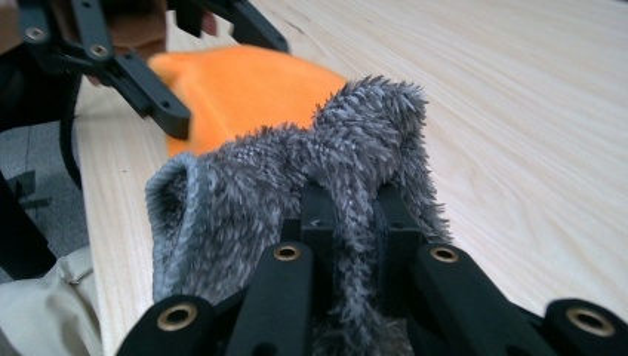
front-most of the spot at column 52, row 200, the spot at column 188, row 40 = spot at column 188, row 40
more distant: the shaggy grey cloth seen at column 296, row 178 or the spot at column 461, row 79 = spot at column 461, row 79
nearest pick (the spot at column 203, row 208, the spot at column 578, row 319) = spot at column 578, row 319
distance between the shaggy grey cloth seen at column 296, row 178 and the spot at column 461, row 79 (inches) = 10.5
the spot at column 179, row 113 depth value (inches) = 5.1
